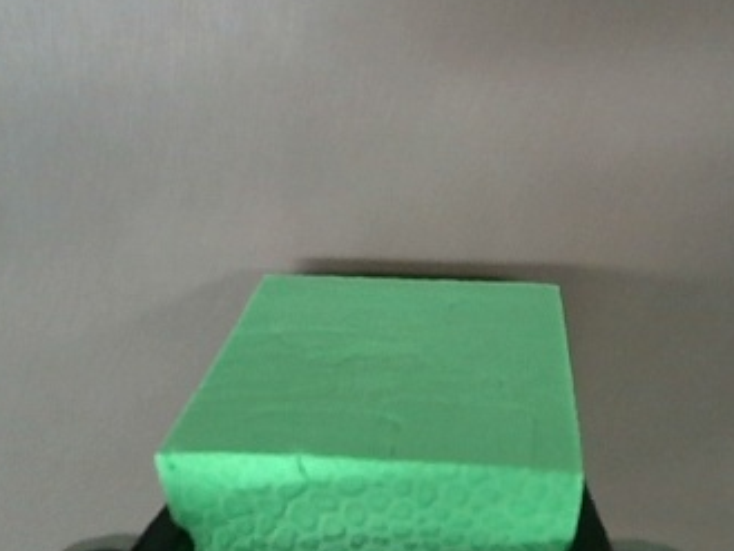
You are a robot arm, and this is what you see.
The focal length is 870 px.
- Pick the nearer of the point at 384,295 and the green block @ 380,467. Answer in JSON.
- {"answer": "green block @ 380,467"}
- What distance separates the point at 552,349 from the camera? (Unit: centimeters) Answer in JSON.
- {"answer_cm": 15.1}
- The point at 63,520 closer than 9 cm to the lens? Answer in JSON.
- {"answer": false}
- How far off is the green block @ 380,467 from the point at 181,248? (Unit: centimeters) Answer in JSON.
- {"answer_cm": 8.8}
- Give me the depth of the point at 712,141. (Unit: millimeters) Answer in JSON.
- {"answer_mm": 169}
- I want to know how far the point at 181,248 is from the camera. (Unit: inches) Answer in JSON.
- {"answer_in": 7.7}
